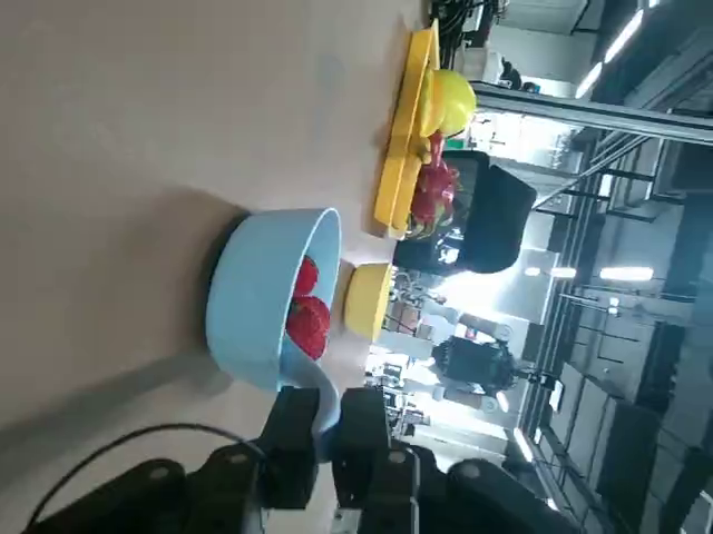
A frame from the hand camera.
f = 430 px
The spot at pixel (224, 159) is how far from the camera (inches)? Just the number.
8.6
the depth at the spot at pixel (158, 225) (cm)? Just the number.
18.0
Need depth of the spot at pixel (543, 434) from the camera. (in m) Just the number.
6.592
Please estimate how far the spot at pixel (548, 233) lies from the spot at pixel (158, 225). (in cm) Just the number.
736.9
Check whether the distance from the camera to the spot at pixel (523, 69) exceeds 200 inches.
yes
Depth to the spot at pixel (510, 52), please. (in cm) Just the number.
658.1
